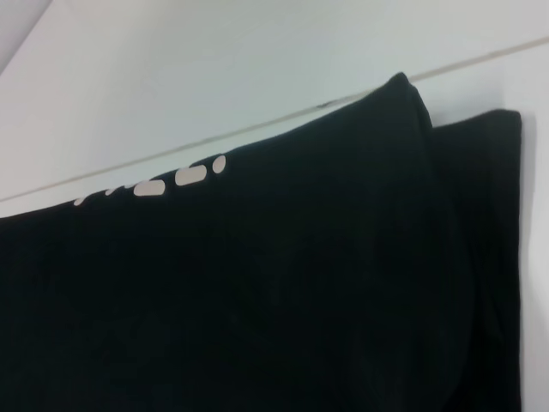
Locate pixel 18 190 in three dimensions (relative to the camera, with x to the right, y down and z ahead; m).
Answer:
(-0.290, -0.020, 0.582)

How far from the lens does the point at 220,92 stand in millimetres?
471

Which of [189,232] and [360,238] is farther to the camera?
[189,232]

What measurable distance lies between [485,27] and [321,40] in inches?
5.42

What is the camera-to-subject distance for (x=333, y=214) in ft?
0.95

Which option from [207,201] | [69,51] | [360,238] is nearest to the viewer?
[360,238]

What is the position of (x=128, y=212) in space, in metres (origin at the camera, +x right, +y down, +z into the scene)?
(-0.116, 0.003, 0.399)

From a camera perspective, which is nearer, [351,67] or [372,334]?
[372,334]

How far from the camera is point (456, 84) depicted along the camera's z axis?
0.32 metres

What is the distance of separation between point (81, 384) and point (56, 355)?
1.73 inches

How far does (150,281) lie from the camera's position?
357mm

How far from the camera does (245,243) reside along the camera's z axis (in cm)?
31.8

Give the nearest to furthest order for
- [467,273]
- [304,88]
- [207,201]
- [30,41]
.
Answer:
[467,273] < [207,201] < [304,88] < [30,41]

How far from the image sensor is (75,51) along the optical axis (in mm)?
766

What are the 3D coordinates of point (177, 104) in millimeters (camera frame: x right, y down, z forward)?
(-99, -100, 502)

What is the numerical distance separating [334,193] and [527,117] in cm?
11.0

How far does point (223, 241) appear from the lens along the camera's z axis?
12.98 inches

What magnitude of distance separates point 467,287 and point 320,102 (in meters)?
0.19

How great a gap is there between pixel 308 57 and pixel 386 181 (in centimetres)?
18.7

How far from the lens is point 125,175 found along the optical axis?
472 millimetres

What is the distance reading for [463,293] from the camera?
23.6 centimetres

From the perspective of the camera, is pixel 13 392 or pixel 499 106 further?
pixel 13 392

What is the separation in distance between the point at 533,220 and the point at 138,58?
1.664ft
